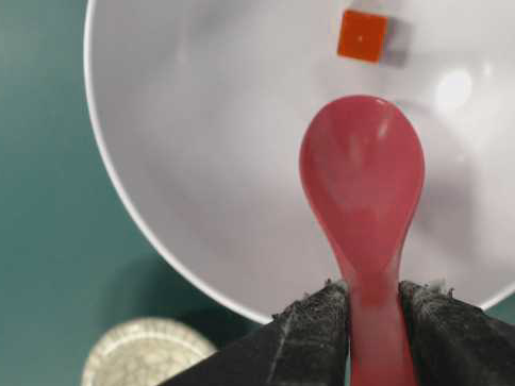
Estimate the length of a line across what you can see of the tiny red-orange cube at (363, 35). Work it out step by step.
Physical size ≈ 1.5 cm
Opposite edges: (340, 31), (383, 40)
Apparent size = √((383 − 340)² + (40 − 31)²) = 44 px
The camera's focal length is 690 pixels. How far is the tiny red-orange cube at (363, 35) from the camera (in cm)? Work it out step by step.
Distance from the camera = focal length × physical size / apparent size = 690 × 1.5 / 44 = 23.5 cm
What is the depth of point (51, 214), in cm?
28.8
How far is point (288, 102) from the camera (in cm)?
25.2
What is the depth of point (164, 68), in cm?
22.7
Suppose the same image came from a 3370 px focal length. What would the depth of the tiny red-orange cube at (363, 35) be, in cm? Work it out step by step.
Distance from the camera = focal length × physical size / apparent size = 3370 × 1.5 / 44 = 114.9 cm
